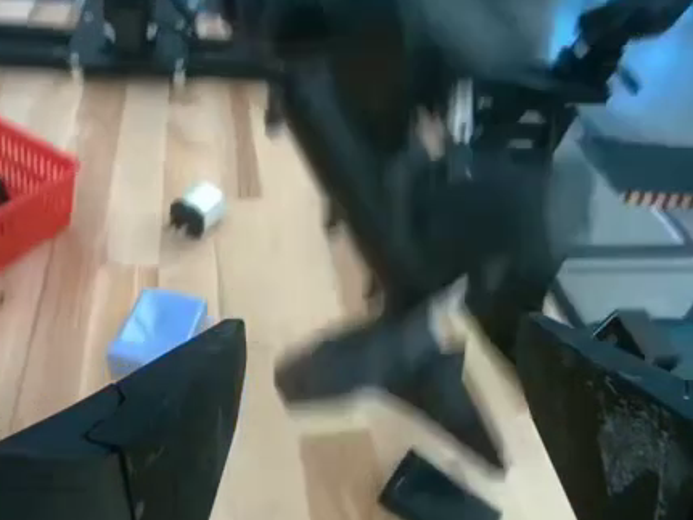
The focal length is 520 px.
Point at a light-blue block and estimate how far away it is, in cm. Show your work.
Position in the image: (166, 319)
Edges: (110, 346), (197, 298)
Span in pixels = √((197 − 110)² + (346 − 298)²) = 99 px
Actual span ≈ 6.1 cm
Depth = focal length × actual span ÷ span in pixels = 520 × 6.1 ÷ 99 = 32.0 cm
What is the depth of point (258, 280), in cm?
40.5
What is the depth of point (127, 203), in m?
0.44
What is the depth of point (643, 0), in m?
0.63
